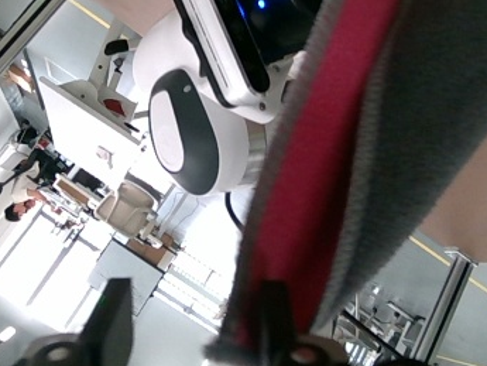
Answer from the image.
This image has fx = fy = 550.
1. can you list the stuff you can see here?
a red and grey cloth, dark gripper fingers, a white and dark grey machine, an office chair, a person, metal posts and a grey floor with yellow lines.
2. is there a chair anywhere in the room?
yes, there's a beige one
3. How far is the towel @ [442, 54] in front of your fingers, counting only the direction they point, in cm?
around 1.1 cm
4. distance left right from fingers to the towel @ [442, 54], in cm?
right: 7.5 cm
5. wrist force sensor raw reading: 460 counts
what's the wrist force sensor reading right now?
the wrist force sensor reads 460 counts.
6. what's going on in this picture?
a gripper is up close to a red and grey cloth, with white robotic equipment and a tilted view of a bright workspace behind it.
